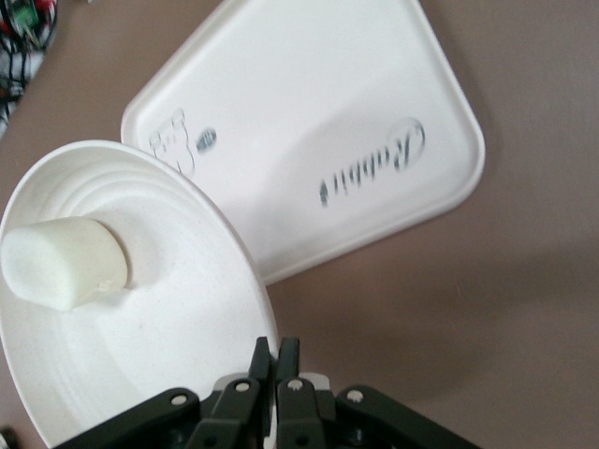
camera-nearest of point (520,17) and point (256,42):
Point (520,17)
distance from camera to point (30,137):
52.2 centimeters
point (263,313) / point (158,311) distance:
7.7 centimeters
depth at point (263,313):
15.0 centimeters
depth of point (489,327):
21.8 centimeters
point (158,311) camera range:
19.6 centimeters
